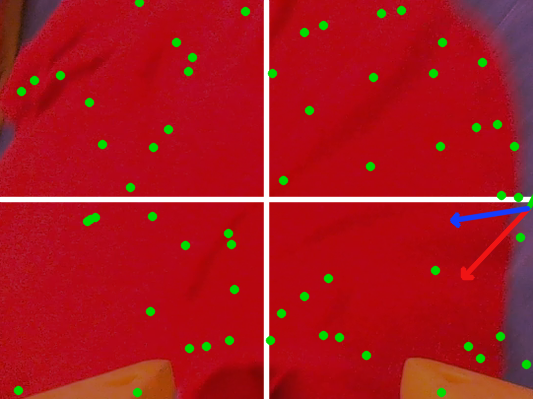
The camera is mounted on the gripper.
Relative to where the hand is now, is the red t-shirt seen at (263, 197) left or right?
left

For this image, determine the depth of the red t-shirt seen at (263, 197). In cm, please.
21.7

